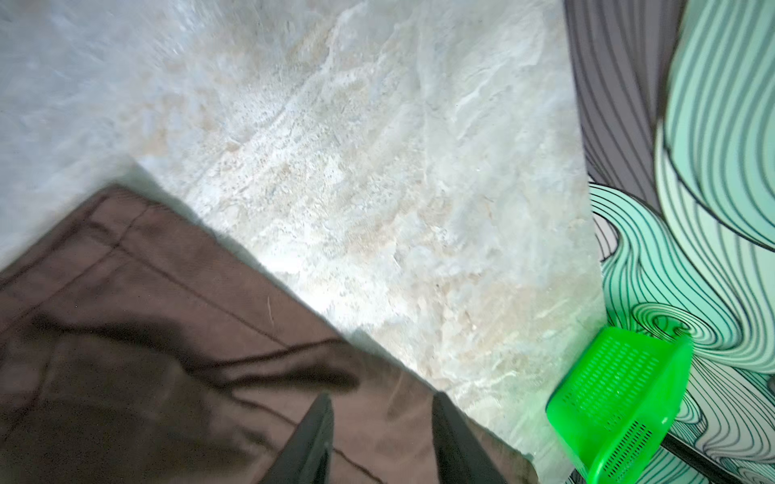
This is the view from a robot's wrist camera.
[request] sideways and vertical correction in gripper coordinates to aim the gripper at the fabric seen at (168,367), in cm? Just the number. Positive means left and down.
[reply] 11.8, 3.5
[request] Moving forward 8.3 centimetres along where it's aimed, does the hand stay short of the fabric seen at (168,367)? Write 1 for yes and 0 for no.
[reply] 0
